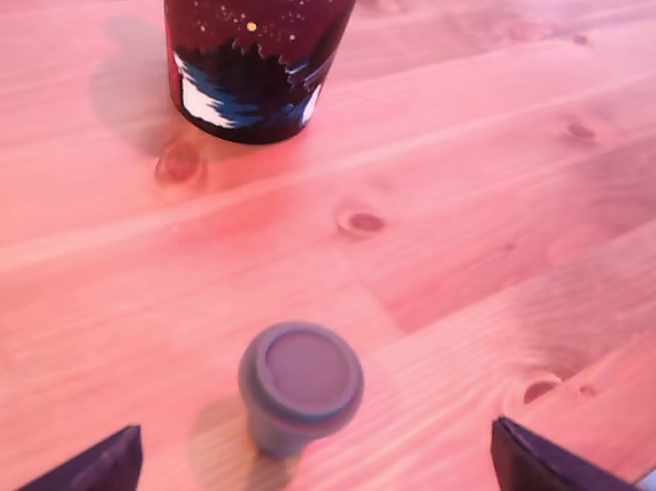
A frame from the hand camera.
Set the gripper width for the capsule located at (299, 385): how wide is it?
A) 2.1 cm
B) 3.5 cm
B
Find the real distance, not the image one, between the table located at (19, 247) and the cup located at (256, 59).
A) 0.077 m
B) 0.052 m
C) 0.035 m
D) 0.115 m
D
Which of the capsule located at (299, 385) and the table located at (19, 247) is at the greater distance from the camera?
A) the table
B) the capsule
A
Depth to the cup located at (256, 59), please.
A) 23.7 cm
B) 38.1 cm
A
